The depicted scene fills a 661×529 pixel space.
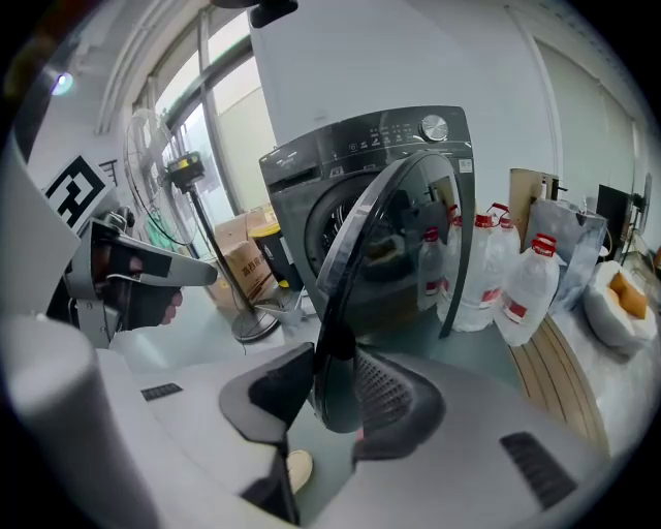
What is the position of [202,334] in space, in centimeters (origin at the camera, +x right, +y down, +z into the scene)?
(-116.5, 61.6, 107.1)

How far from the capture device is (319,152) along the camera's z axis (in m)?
0.363

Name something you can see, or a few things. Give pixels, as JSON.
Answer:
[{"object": "machine stand clear jugs", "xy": [531, 293]}, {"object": "white bag", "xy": [621, 301]}, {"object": "round door", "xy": [391, 237]}]

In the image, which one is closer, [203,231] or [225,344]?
[225,344]

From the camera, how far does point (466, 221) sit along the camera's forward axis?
35.3cm

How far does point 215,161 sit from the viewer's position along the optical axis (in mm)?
1482

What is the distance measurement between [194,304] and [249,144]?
2.011 m

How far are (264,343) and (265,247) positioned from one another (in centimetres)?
71.8

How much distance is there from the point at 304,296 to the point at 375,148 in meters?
0.973

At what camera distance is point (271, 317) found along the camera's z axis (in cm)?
104.0

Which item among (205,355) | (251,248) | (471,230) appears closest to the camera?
(471,230)

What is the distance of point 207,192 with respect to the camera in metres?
1.757

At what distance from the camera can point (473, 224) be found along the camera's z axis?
0.353 meters

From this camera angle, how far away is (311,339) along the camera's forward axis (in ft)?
2.905

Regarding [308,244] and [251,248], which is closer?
[308,244]

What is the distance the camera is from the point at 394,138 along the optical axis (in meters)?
0.304

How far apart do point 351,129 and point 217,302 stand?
1.733 m

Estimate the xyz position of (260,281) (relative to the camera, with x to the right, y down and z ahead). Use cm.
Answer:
(-72.6, 16.5, 144.8)
